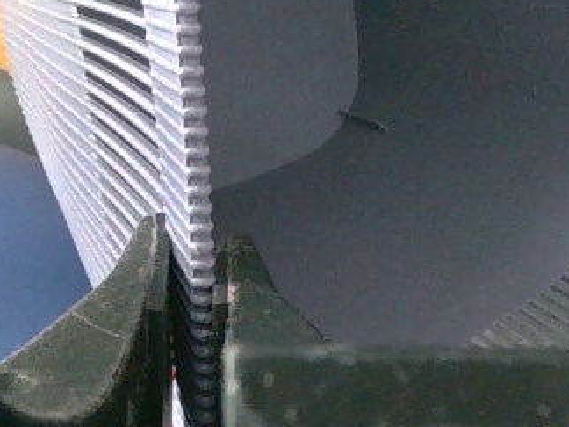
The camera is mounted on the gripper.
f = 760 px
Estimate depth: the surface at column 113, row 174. It's 15.8 cm away.
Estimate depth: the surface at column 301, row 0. It's 32.1 cm away.
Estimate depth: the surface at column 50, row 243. It's 42.3 cm away.
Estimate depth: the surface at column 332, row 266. It's 29.6 cm away.
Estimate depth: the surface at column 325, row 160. It's 33.7 cm away.
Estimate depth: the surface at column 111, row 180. It's 15.9 cm away.
